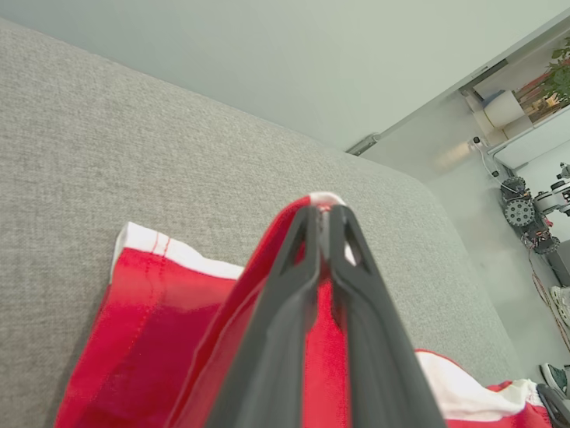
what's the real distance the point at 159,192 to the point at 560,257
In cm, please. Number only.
313.1
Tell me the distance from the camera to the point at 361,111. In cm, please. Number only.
69.1
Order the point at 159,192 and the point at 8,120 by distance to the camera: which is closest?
point at 8,120
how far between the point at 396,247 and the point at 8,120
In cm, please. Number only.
27.9
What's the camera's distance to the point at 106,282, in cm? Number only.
13.7
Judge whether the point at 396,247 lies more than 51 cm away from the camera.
No.
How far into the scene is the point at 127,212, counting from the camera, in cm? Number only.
15.8
